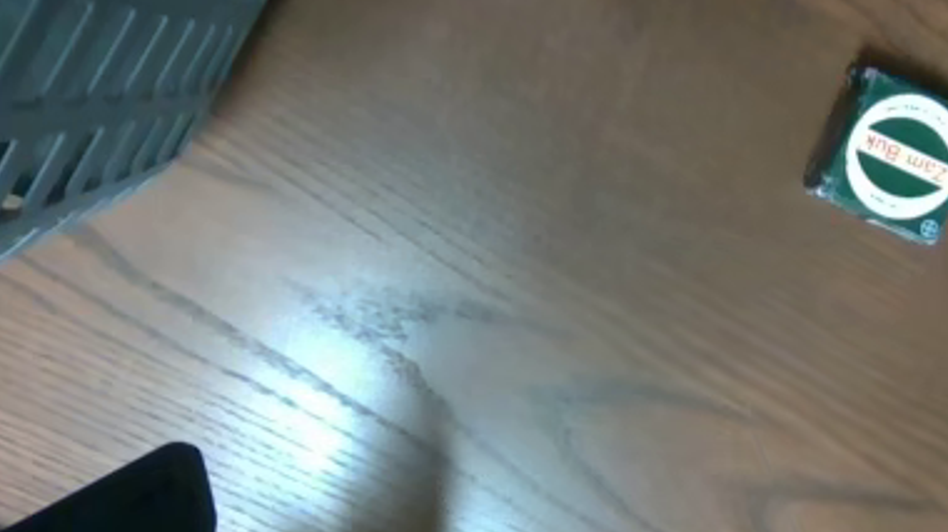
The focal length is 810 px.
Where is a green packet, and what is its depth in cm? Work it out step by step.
Location: (894, 163)
Endpoints: (867, 217), (925, 90)
Apparent span = sqrt((925 - 867)^2 + (217 - 90)^2) = 140 px
Real span: about 6.2 cm
Depth = focal length * real span / apparent span = 810 * 6.2 / 140 = 35.9 cm
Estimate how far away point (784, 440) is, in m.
0.404
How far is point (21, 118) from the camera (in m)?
0.185
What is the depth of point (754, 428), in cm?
40.2
